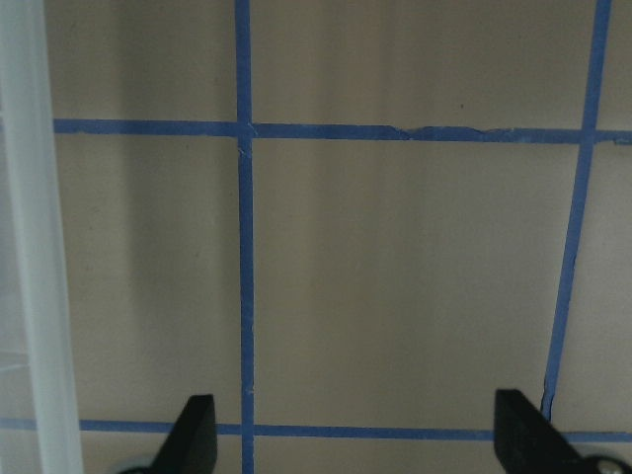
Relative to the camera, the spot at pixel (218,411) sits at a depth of 0.38 meters.
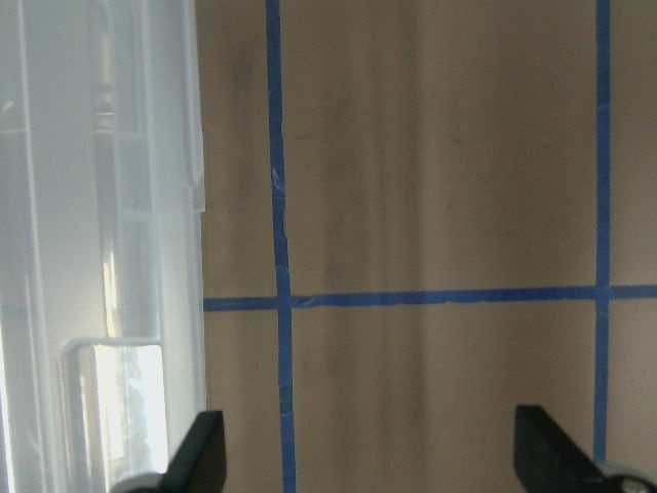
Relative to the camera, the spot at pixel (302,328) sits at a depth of 0.36 meters.
